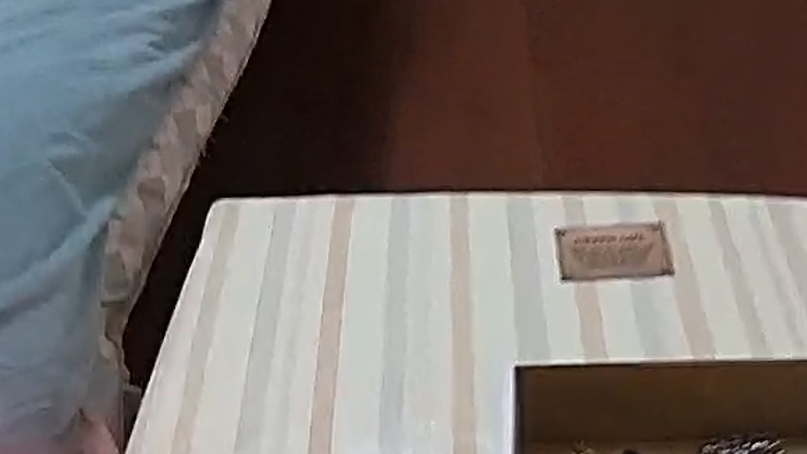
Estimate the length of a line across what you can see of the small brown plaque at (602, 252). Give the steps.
True span ≈ 7.5 cm
Opposite edges: (559, 255), (670, 248)
Span in pixels = √((670 − 559)² + (255 − 248)²) = 111 px
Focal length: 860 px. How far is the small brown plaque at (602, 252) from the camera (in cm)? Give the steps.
Distance = focal length × true span / span in pixels = 860 × 7.5 / 111 = 58.1 cm
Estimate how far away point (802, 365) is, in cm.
42.1
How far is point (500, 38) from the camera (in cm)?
156.5
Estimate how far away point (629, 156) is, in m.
1.333
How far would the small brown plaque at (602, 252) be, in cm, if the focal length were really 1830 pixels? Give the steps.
Distance = focal length × true span / span in pixels = 1830 × 7.5 / 111 = 123.6 cm
